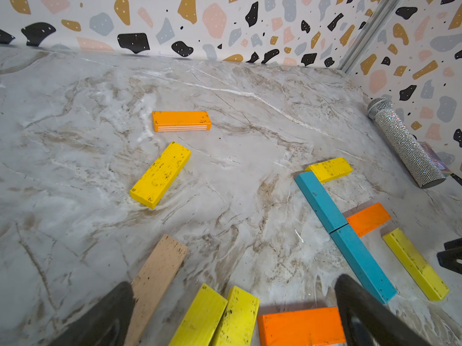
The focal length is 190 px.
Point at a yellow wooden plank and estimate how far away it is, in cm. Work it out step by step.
Pixel: (418, 267)
Edges: (407, 271), (424, 258)
Apparent span = sqrt((424 - 407)^2 + (271 - 258)^2) = 21 px
Real span ≈ 3.1 cm
Distance = focal length * real span / apparent span = 190 * 3.1 / 21 = 28.0 cm
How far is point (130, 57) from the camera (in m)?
0.363
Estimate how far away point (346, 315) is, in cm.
8.4
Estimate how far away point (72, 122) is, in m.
0.257
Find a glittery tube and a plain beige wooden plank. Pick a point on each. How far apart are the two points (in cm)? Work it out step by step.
Glittery tube: pixel (427, 176), depth ≈ 37.6 cm
Plain beige wooden plank: pixel (158, 272), depth ≈ 18.1 cm
Offset across the image ≈ 46.1 cm
Depth offset = 37.6 - 18.1 = 19.5 cm
Distance = sqrt(offset across the image^2 + depth offset^2) = sqrt(46.1^2 + 19.5^2) = 50.1 cm
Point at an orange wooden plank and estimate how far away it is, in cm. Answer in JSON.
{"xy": [364, 221], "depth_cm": 28.5}
